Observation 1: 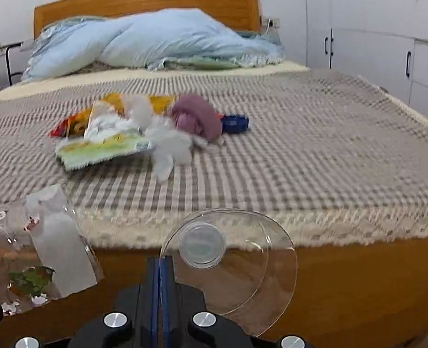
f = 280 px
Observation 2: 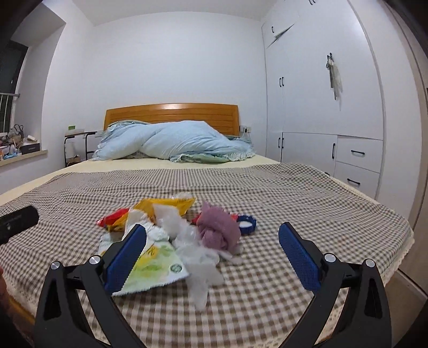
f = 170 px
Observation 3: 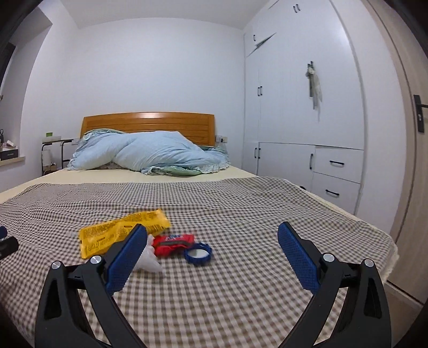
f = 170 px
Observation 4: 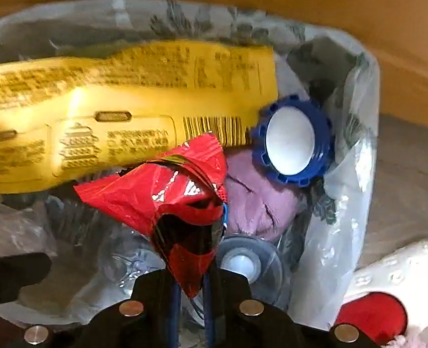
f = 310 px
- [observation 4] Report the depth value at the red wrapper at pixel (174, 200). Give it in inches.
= 3.9
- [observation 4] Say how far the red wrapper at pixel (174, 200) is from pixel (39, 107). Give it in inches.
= 3.9
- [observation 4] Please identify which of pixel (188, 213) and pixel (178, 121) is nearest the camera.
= pixel (188, 213)
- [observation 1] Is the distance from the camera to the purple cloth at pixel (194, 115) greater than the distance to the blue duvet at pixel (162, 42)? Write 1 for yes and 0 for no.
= 0
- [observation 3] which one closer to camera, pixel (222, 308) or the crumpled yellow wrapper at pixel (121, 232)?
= pixel (222, 308)
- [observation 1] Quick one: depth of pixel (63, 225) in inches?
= 5.1
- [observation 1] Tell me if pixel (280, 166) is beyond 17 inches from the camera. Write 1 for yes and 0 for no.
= 0
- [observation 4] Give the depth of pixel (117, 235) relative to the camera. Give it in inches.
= 7.4
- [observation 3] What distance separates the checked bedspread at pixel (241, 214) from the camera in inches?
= 19.1
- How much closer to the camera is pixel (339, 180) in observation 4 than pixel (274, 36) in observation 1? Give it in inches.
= 71.7
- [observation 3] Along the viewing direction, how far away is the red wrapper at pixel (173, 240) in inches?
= 12.1
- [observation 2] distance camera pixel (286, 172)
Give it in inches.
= 29.2
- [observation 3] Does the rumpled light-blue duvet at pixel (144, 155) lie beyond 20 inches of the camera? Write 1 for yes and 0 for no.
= 1
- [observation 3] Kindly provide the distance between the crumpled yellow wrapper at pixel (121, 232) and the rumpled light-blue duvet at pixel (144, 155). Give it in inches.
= 36.2
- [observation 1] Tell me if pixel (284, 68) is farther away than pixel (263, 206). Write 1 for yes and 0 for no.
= 1
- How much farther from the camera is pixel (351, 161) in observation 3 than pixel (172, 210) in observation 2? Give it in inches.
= 18.7
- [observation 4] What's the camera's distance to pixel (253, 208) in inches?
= 6.8
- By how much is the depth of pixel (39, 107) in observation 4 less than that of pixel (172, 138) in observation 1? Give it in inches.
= 7.4
